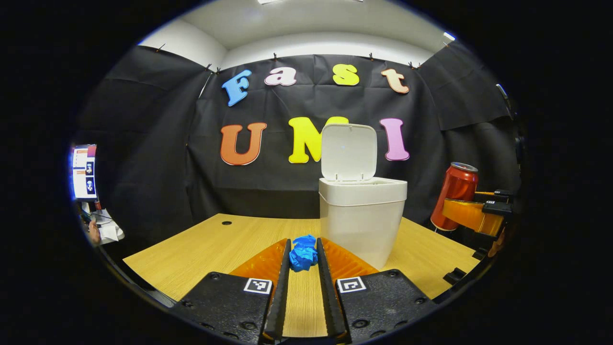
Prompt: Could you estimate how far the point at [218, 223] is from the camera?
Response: 604 millimetres

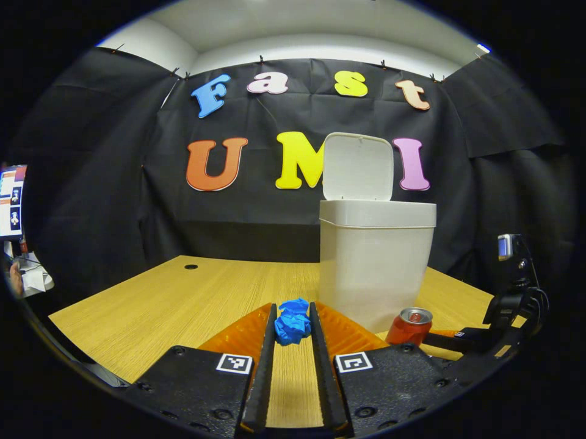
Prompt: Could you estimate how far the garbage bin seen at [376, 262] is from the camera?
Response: 259 millimetres

